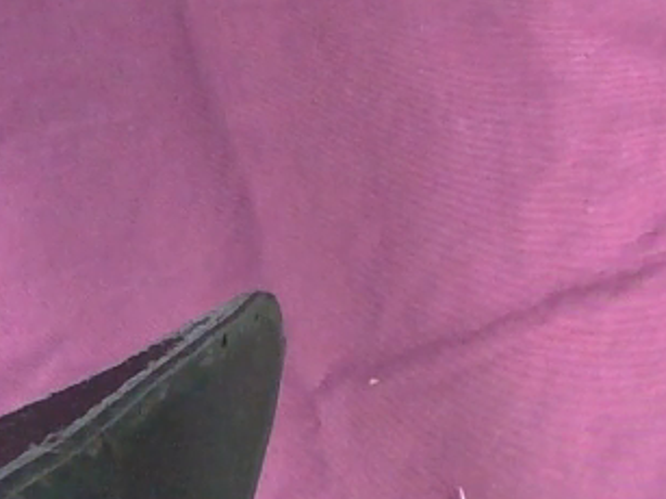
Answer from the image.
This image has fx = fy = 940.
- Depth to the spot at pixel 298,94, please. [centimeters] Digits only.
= 28.1
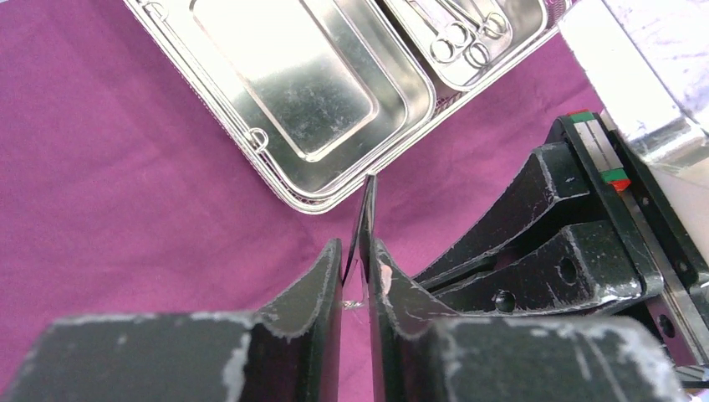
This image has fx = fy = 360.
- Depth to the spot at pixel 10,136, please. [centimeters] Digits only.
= 26.7
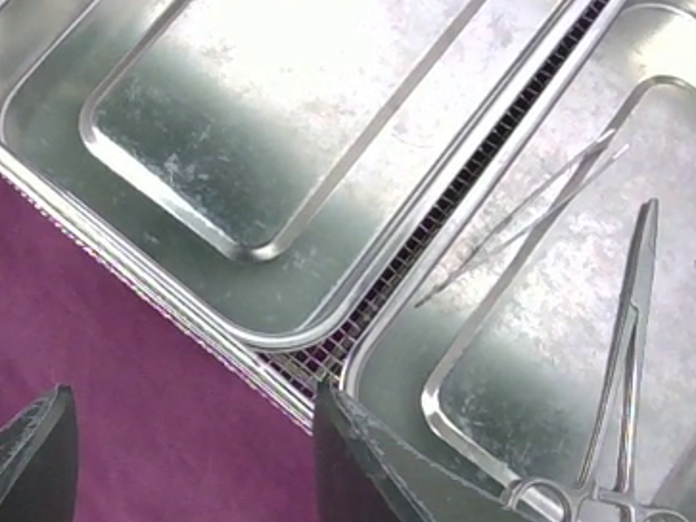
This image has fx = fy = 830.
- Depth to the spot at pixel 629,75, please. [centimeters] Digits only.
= 35.8
